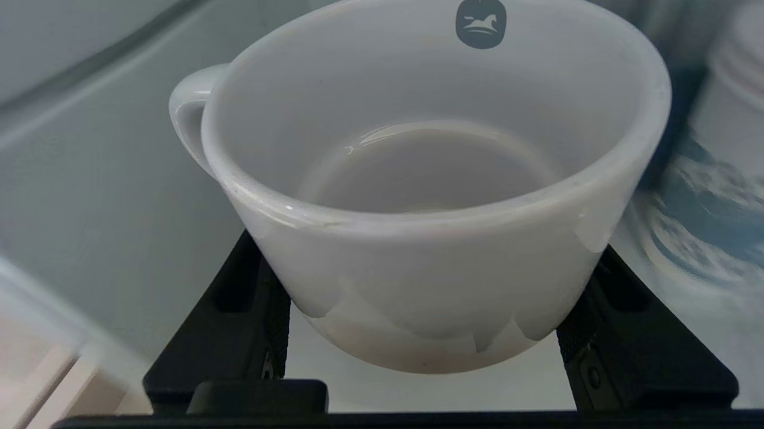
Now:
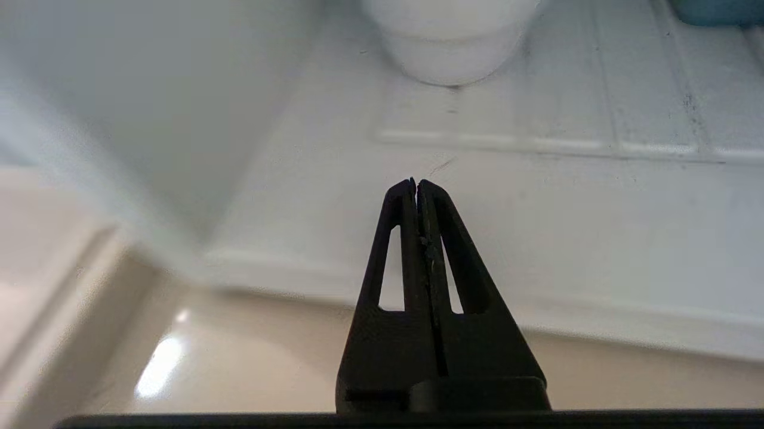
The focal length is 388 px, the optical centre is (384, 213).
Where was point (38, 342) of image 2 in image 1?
out of view
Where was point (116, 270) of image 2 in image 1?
[83, 391]
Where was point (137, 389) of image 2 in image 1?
out of view
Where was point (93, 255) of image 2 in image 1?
[63, 376]
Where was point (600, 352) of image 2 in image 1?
out of view
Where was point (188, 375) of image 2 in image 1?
out of view
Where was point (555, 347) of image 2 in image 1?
out of view
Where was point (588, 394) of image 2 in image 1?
out of view
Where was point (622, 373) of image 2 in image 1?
out of view
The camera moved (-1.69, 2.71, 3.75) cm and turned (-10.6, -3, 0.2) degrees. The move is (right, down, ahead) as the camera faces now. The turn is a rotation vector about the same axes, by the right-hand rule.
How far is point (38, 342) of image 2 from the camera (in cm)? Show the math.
In image 1: out of view, so can't triangulate
Depth ≈ 16.6 cm
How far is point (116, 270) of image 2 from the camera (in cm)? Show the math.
In image 1: (83, 391)
Lens distortion: small
Without the rotation = (83, 391) rotated by (10.6, 3, -0.2) degrees = (132, 306)
Shift in y = 306 - 270 = 36 px
Pixels from centre = 306 - 213 = 93 px
Depth = (focal length * move down - pixels from centre * move ahead) / shift = (388 * 2.71 - 93 * 3.75) / 36 = (1051.48 - 348.75) / 36 = 702.73 / 36 = 19.5 cm
